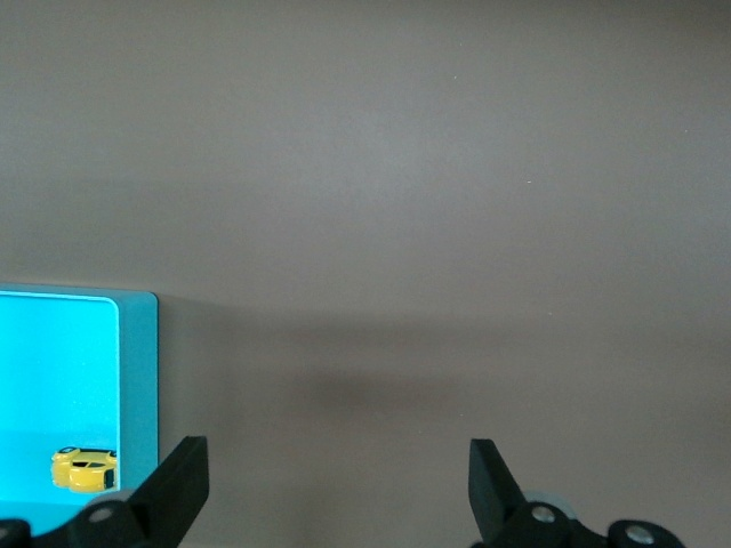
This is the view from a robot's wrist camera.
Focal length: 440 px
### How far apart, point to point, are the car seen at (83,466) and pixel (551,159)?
Looks like 0.701 m.

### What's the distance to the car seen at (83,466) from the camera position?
0.560 m or so.

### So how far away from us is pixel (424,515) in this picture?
About 0.591 m from the camera.

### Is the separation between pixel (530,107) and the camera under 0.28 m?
no

